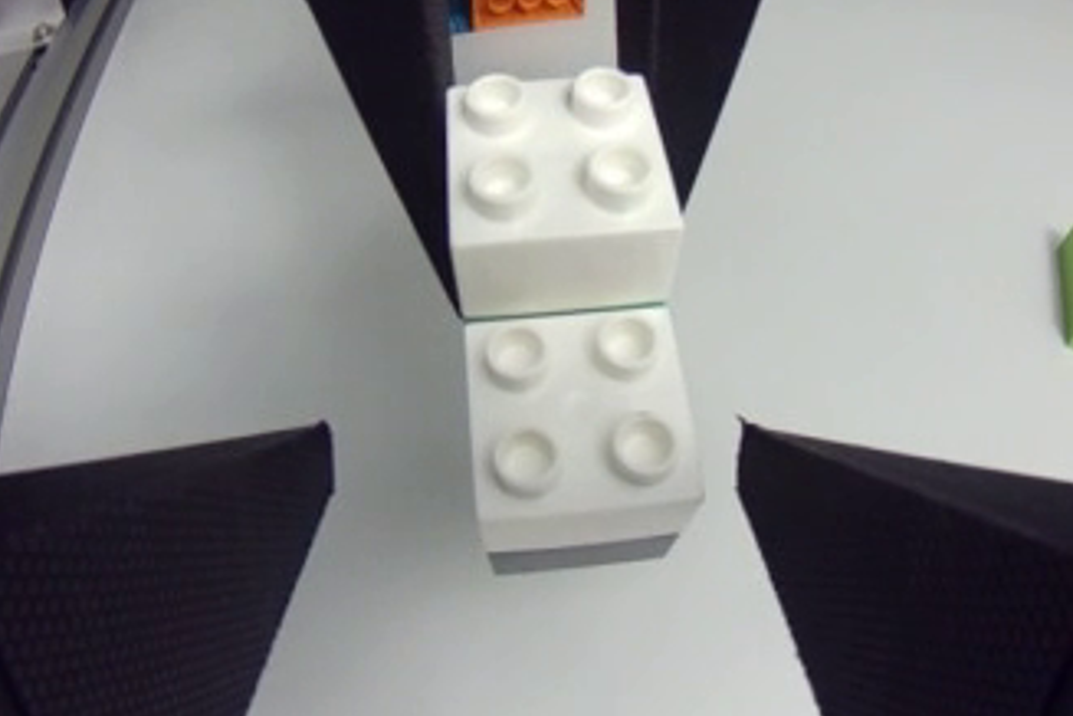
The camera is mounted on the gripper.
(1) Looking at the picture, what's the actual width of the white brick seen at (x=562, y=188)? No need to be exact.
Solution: About 3cm.
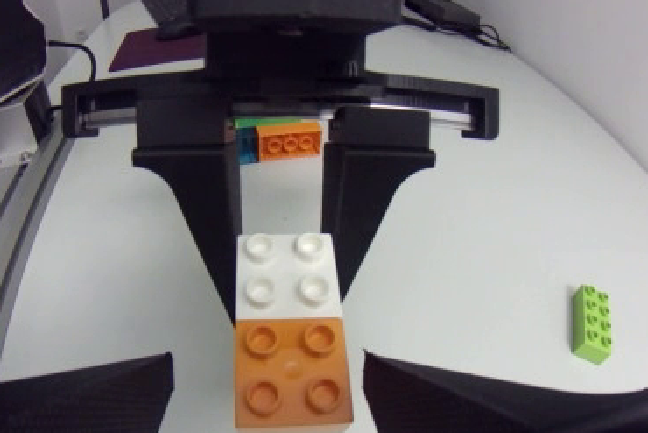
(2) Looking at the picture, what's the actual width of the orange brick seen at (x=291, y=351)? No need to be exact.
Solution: About 3cm.
